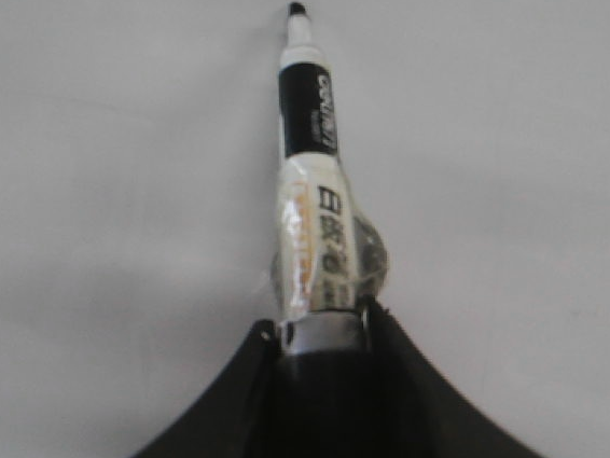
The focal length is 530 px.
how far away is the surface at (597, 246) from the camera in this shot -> 19.0 centimetres
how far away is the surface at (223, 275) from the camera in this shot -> 18.7 centimetres
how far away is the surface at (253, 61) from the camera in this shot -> 19.2 centimetres
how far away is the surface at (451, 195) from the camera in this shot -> 18.9 centimetres
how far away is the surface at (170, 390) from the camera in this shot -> 18.2 centimetres
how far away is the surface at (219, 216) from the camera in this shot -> 18.9 centimetres
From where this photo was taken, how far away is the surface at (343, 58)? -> 19.5 centimetres
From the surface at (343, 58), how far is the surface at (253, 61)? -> 3.3 centimetres
